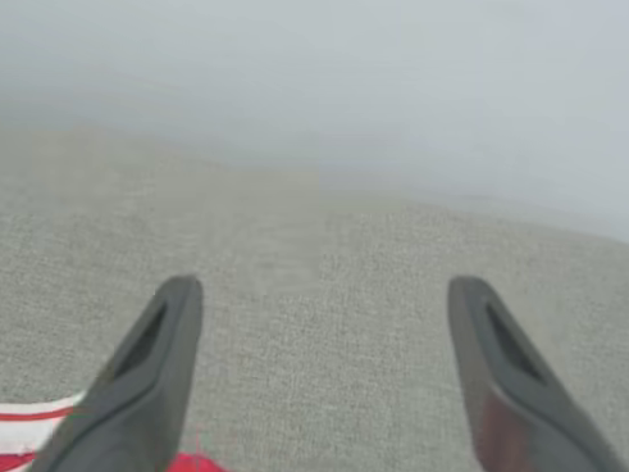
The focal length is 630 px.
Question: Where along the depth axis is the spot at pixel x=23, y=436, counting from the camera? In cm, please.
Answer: Close to 23.6 centimetres.

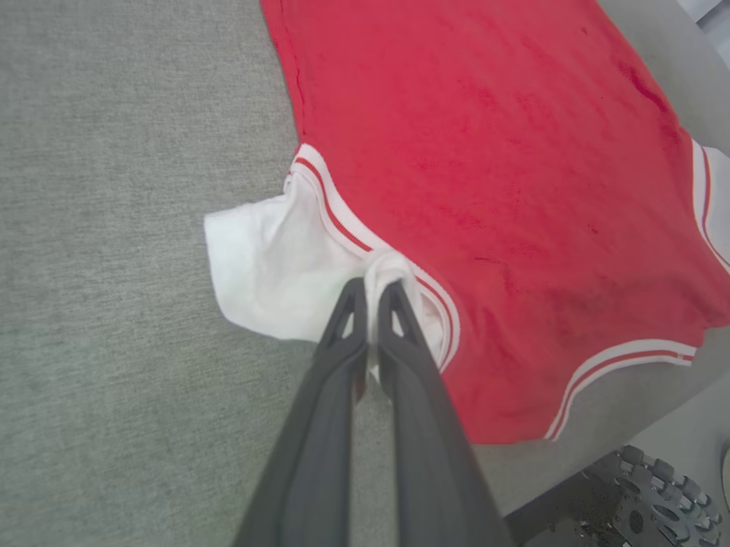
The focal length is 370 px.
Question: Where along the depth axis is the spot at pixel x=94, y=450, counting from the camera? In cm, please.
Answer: Close to 13.6 centimetres.

